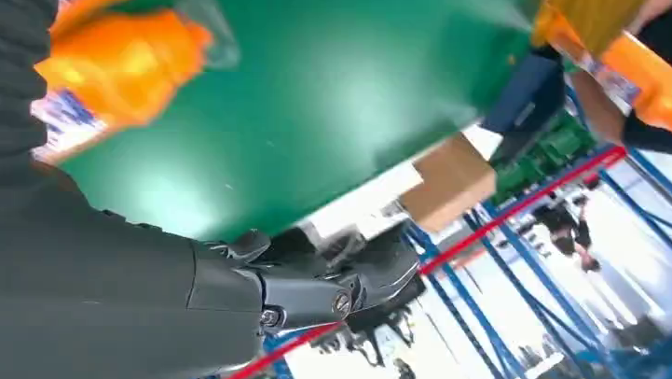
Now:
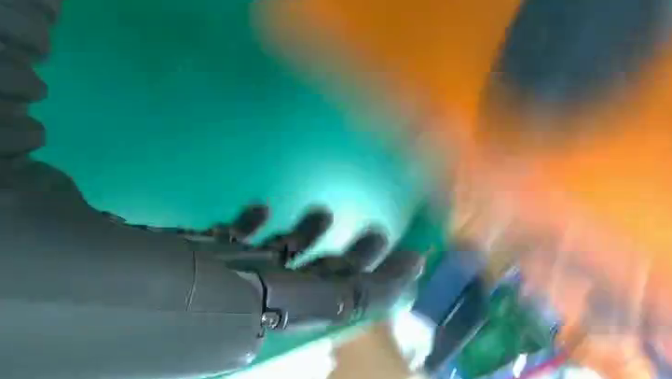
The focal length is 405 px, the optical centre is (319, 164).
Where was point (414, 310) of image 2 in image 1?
[483, 123]
